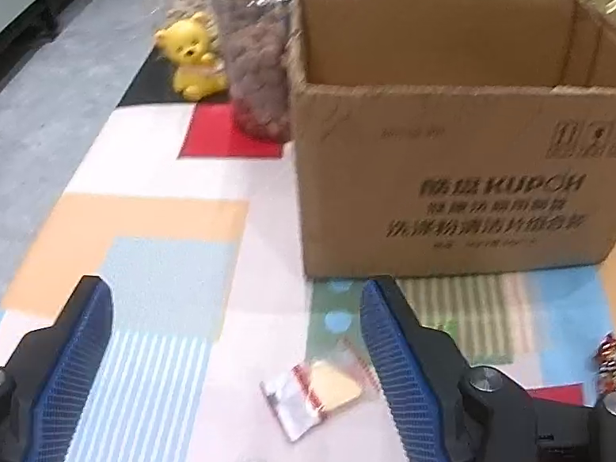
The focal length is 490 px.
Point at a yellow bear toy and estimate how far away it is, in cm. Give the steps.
Pixel: (186, 44)
Endpoints: (177, 21), (206, 96)
Span in the image = sqrt((206 - 177)**2 + (96 - 21)**2) = 80 px
Real span ~ 8.5 cm
Distance = focal length * real span / span in the image = 490 * 8.5 / 80 = 52.1 cm
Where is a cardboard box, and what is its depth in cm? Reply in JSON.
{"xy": [472, 126], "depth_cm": 22.0}
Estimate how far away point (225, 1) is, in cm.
36.8
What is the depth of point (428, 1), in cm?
32.3
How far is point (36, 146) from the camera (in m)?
1.221
